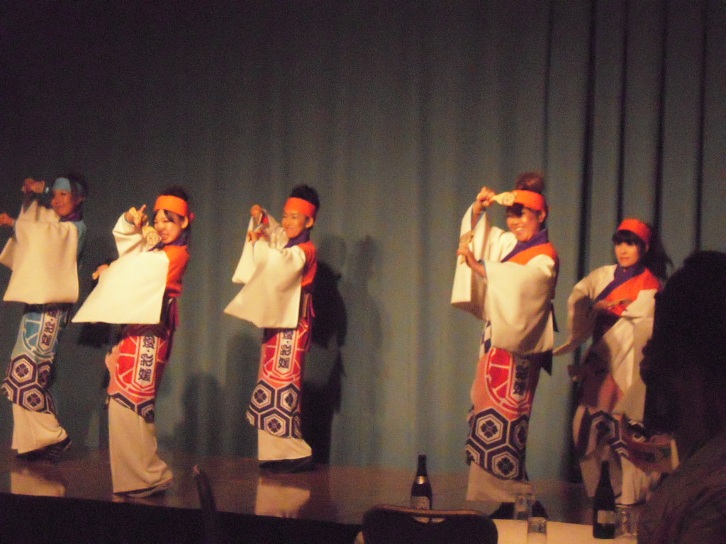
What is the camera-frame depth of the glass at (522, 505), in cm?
750.0
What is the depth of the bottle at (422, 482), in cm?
745.0
